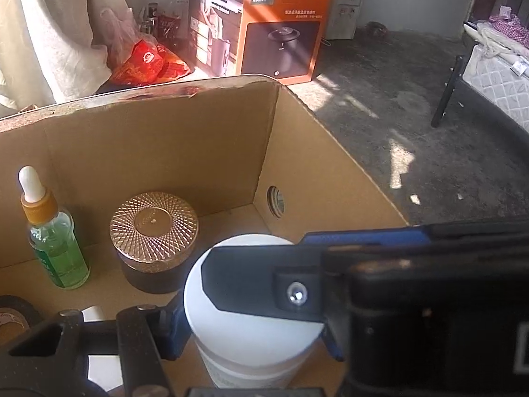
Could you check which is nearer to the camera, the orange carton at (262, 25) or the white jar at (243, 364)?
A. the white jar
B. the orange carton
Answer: A
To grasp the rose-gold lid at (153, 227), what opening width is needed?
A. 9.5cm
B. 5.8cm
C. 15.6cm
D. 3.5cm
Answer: B
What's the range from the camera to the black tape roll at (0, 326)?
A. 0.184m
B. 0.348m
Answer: A
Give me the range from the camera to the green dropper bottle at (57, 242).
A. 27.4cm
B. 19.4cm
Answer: B
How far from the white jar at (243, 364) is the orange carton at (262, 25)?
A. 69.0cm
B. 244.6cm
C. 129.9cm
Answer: C
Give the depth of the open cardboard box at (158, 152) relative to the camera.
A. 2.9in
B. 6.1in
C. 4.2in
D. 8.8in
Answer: D
